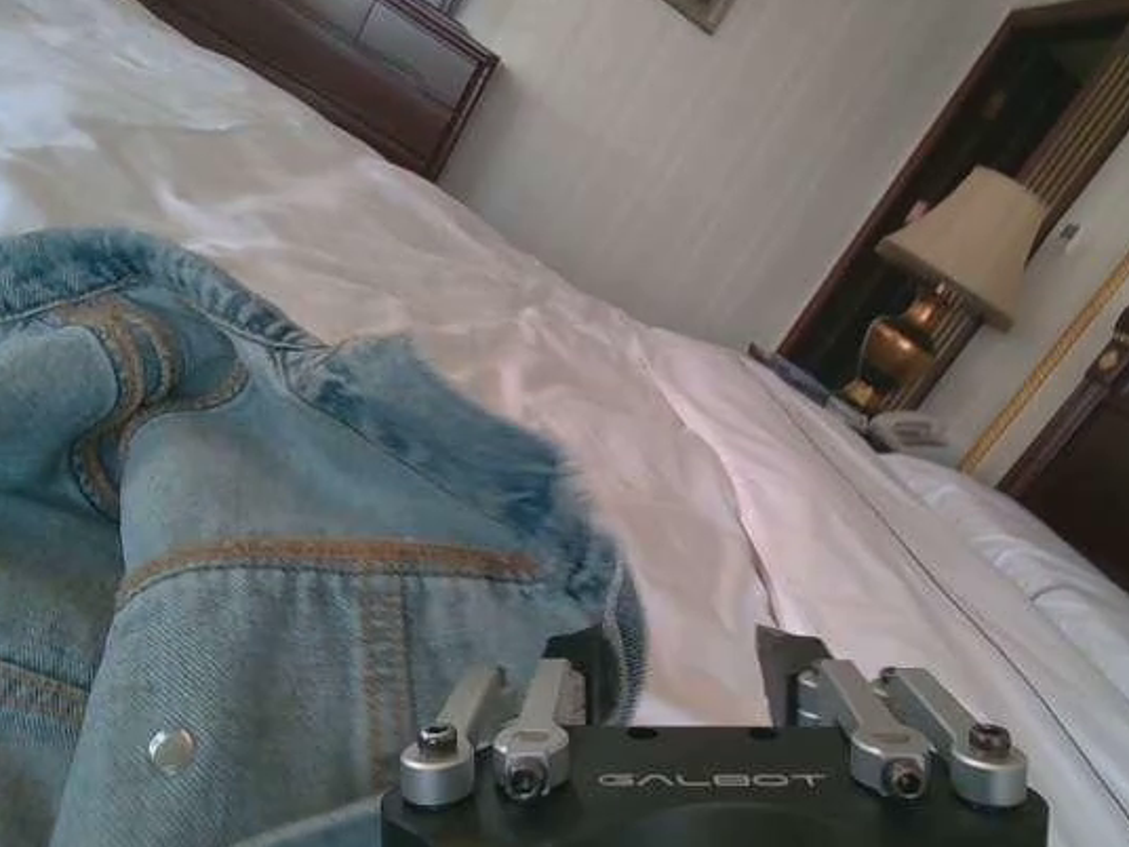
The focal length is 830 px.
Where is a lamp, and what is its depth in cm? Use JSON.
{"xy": [969, 247], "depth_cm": 210.9}
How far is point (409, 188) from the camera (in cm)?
121.1
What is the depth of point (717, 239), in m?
3.402
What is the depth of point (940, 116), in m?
3.242
